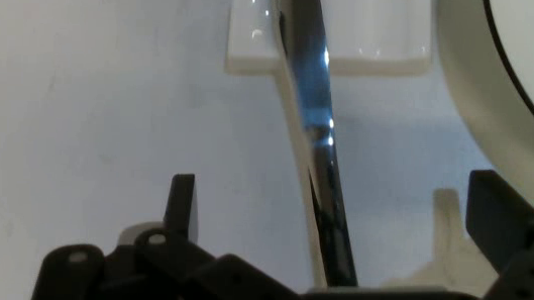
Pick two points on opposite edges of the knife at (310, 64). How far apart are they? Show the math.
True span ≈ 1.7 cm
Edges: (284, 69), (328, 62)
Span in the image = √((328 - 284)² + (69 - 62)²) = 45 px
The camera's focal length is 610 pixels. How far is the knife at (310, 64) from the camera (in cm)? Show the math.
Distance = focal length · true span / span in the image = 610 · 1.7 / 45 = 23.0 cm
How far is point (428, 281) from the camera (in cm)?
21.5
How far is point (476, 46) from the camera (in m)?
0.23
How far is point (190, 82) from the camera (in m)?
0.26
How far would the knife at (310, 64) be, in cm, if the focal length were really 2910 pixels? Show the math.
Distance = focal length · true span / span in the image = 2910 · 1.7 / 45 = 109.9 cm
